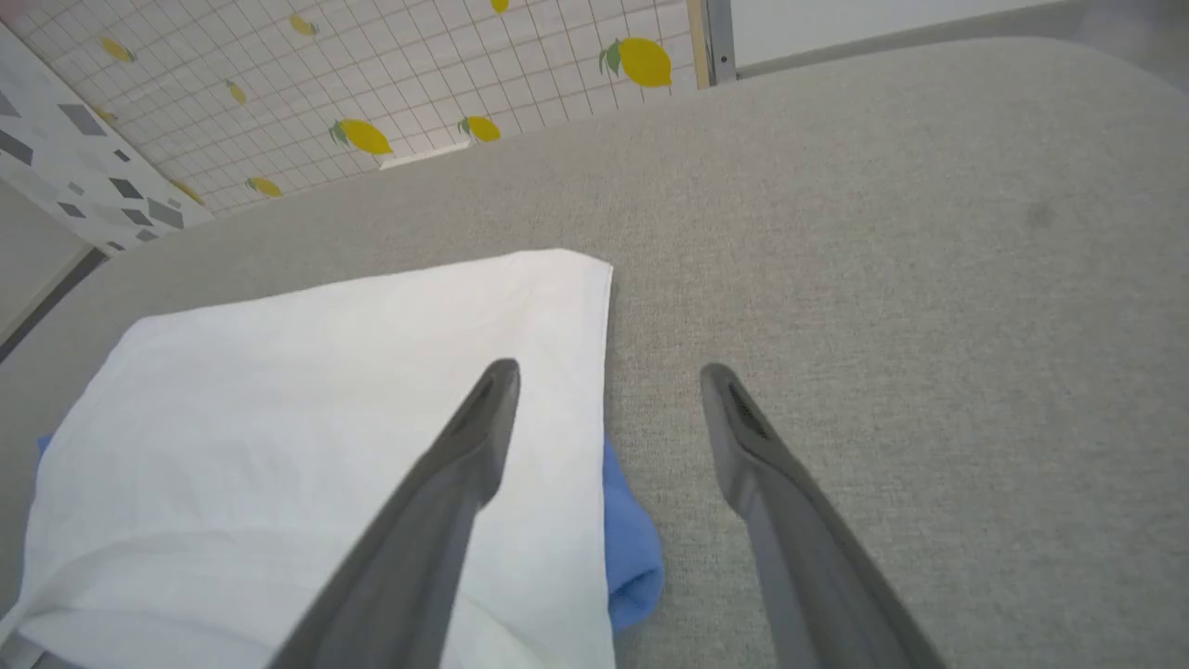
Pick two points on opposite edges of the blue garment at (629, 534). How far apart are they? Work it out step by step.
True size: about 1.8 cm
Edge pixels: (605, 536), (657, 532)
Apparent size = sqrt((657 - 605)^2 + (536 - 532)^2) = 52 px
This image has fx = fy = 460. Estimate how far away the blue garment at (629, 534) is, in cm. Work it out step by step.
Depth = focal length * true size / apparent size = 460 * 1.8 / 52 = 15.9 cm
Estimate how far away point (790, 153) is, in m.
0.273
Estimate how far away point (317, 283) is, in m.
0.325
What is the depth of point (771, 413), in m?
0.179
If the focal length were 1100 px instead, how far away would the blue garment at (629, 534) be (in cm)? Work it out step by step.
Depth = focal length * true size / apparent size = 1100 * 1.8 / 52 = 38.1 cm
